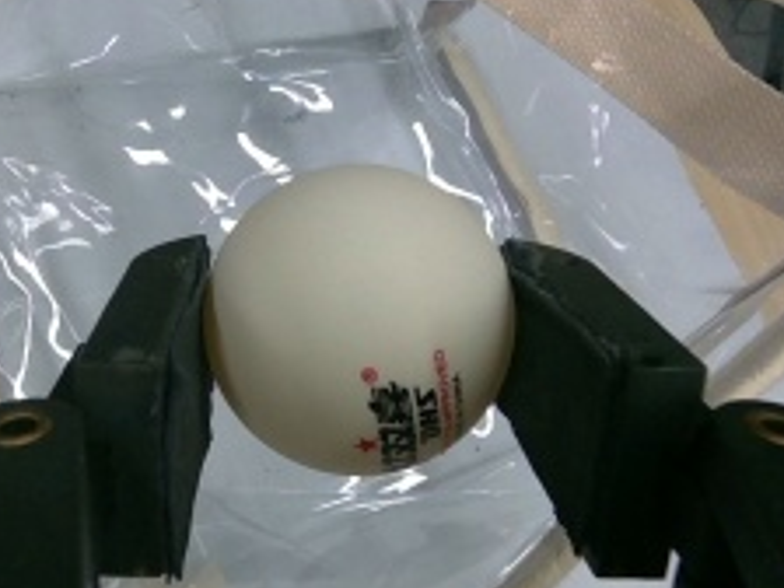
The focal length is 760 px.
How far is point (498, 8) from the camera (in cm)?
23.3
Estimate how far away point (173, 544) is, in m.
0.075
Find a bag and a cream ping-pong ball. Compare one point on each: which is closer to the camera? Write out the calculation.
Bag: at (33, 54), depth ~ 31.9 cm
Cream ping-pong ball: at (358, 299), depth ~ 8.1 cm
Compare the depths: 8.1 < 31.9
Answer: cream ping-pong ball
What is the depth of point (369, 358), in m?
0.079
